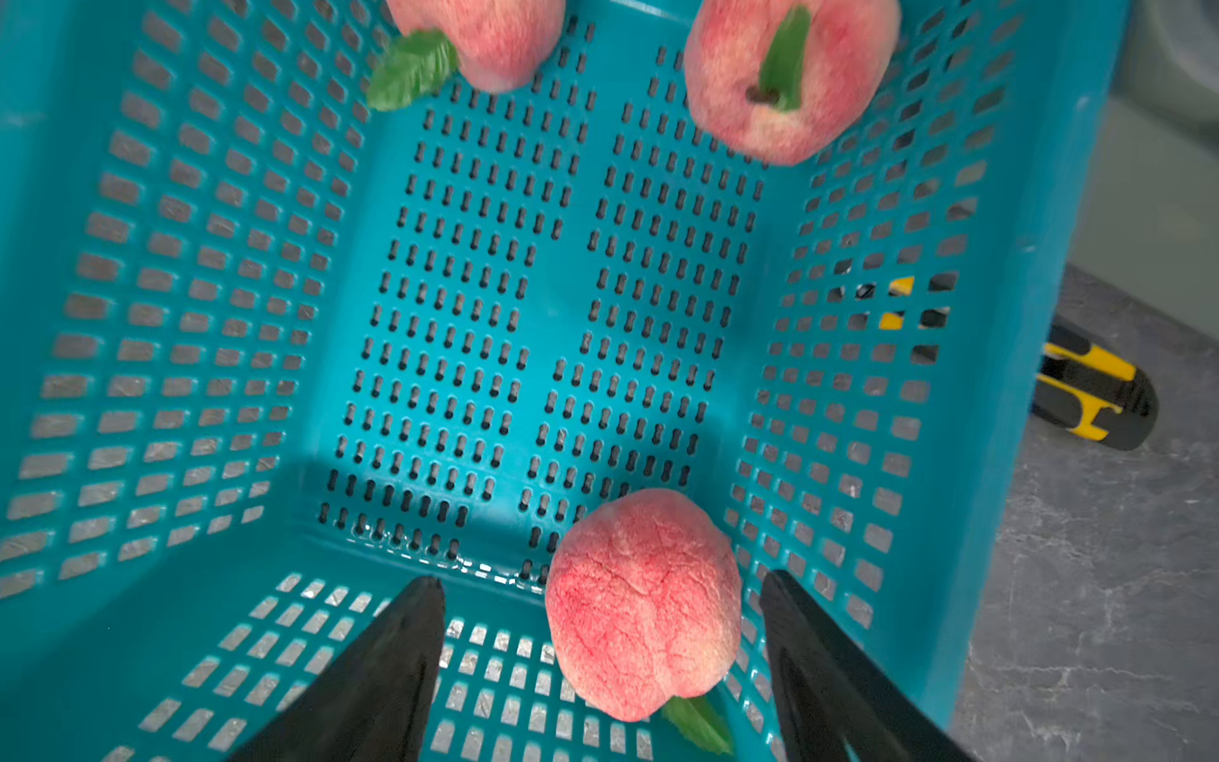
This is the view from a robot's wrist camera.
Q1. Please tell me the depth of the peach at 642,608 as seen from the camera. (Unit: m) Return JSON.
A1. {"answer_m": 0.143}

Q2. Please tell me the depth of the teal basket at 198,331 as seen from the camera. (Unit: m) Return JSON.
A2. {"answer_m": 0.148}

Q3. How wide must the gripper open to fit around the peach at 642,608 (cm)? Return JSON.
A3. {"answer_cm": 7.2}

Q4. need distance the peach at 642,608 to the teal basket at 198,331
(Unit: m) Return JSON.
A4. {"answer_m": 0.177}

